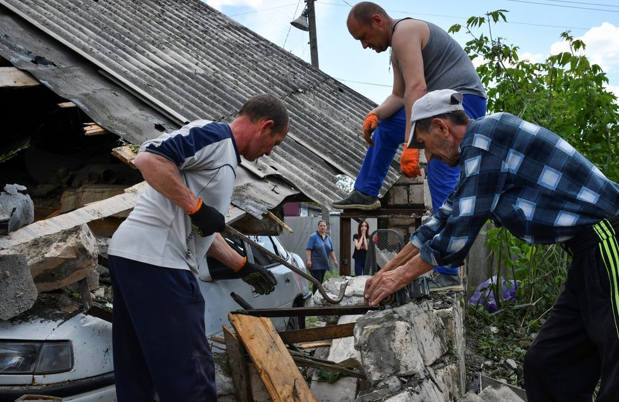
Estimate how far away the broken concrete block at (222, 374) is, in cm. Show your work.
Endpoints: (220, 352), (227, 401)
Physical span: about 33.5 cm
Span in pixels = sqrt((227 - 220)^2 + (401 - 352)^2) = 49 px
Focal length: about 530 px
Distance = focal length * physical span / span in pixels = 530 * 33.5 / 49 = 362.3 cm
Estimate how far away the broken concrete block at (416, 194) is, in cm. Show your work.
Endpoints: (416, 184), (416, 204)
Physical span: about 27.6 cm
Span in pixels = 204 - 184 = 20 px
Distance = focal length * physical span / span in pixels = 530 * 27.6 / 20 = 731.4 cm
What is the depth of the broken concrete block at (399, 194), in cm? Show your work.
Endpoints: (388, 194), (407, 194)
Physical span: about 25.1 cm
Span in pixels = 407 - 388 = 19 px
Distance = focal length * physical span / span in pixels = 530 * 25.1 / 19 = 700.2 cm
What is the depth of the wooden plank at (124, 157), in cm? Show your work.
Endpoints: (111, 151), (136, 167)
Physical span: about 23.3 cm
Span in pixels = sqrt((136 - 111)^2 + (167 - 151)^2) = 30 px
Distance = focal length * physical span / span in pixels = 530 * 23.3 / 30 = 411.6 cm
